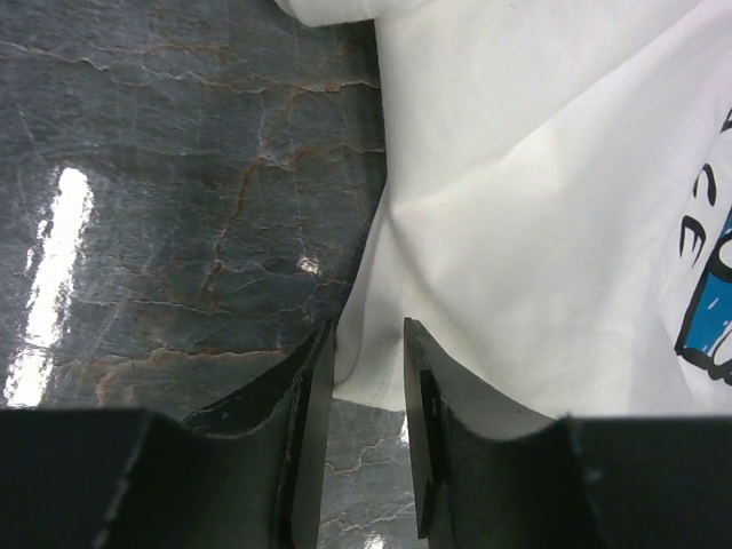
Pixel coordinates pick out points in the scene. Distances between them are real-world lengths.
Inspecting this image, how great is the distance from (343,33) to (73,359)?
124 mm

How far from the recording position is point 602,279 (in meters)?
0.179

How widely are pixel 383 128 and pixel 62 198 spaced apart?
9.5cm

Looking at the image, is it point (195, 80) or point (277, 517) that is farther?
point (195, 80)

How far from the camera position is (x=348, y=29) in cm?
13.8

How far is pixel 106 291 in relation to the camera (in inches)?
4.86

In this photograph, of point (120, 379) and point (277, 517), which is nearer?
point (277, 517)

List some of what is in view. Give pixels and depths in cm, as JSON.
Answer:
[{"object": "white cloth", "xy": [538, 206], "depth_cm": 16.4}]

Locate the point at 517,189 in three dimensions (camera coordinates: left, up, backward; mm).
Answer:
(-52, 31, -160)

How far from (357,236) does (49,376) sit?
9.8cm

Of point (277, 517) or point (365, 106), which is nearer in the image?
point (277, 517)

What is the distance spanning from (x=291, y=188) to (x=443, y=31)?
0.063m

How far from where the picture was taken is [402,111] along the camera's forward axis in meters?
0.131

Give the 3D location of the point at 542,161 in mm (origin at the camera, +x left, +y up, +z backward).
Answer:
(-62, 41, -161)

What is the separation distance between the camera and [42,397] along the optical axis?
0.399ft

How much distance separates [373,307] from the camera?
0.504ft

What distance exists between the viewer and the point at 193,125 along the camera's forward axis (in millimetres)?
125

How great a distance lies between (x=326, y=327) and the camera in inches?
5.26
